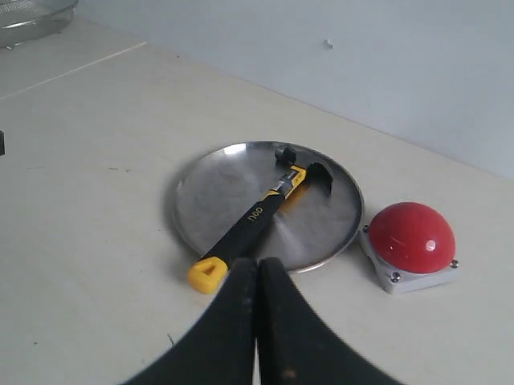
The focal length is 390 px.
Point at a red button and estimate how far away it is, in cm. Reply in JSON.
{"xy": [411, 236], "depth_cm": 42.9}
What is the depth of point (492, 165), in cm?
60.0
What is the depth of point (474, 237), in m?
0.51
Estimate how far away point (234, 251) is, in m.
0.45
